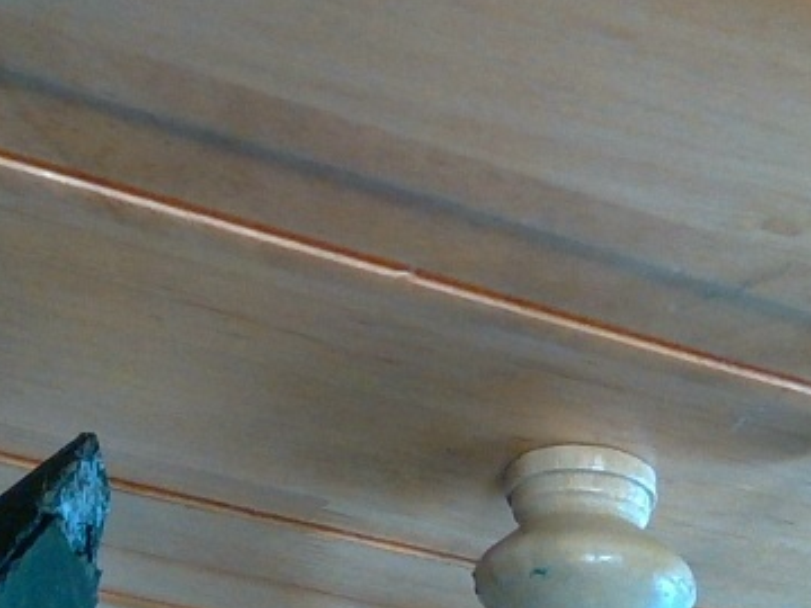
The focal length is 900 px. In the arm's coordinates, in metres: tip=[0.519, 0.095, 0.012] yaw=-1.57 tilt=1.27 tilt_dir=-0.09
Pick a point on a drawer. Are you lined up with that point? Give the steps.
Drawer: at (230, 381)
Where the gripper would land if it went straight down: (456, 455)
Error right in the image ≈ -0.026 m
Error up in the image ≈ 0.007 m
Image right, in the arm's axes = (cos(yaw), sin(yaw)) = (cos(-1.57), sin(-1.57)) = (0.001, -1.000)
Image up, in the arm's axes = (-sin(yaw), cos(yaw)) = (1.000, 0.001)
Move = error right × image right + error up × image up = -0.026 × (0.001, -1.000) + 0.007 × (1.000, 0.001) = (0.007, 0.026) m
New position = tip + move = (0.519, 0.095) + (0.007, 0.026) = (0.526, 0.121) m
Distance to move = √(0.007² + 0.026²) = 0.027 m
Lined up (within 0.02 m)? 0.027 ≥ 0.02, so no
